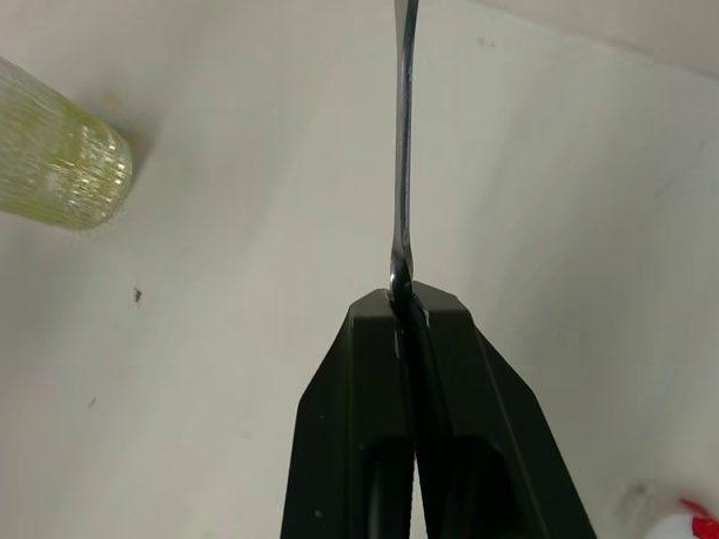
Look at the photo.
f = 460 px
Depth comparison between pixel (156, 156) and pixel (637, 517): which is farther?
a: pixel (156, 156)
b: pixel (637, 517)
a
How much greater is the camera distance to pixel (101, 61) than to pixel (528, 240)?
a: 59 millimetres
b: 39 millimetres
a
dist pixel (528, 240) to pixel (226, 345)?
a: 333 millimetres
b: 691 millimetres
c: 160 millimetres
c
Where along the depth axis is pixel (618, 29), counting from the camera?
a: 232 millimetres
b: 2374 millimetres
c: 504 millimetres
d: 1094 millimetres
a
